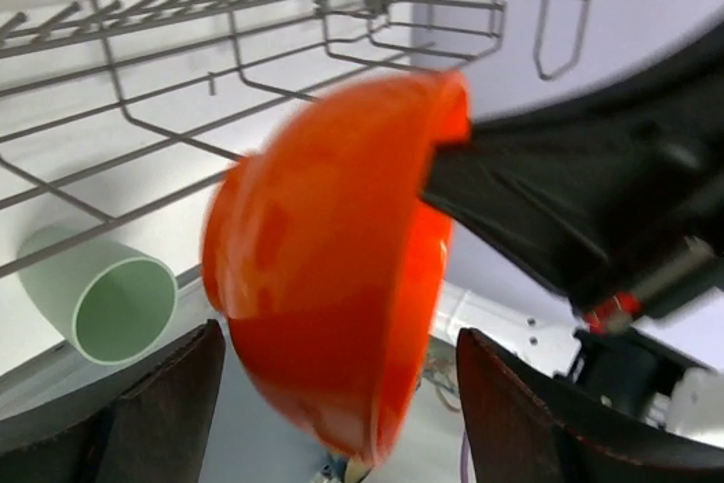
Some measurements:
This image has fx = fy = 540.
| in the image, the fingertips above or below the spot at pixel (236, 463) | Above. |
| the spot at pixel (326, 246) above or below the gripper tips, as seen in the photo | Above. |
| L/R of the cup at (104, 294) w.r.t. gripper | Left. |
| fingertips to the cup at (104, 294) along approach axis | 6.4 in. |
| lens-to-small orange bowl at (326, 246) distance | 4.4 in. |
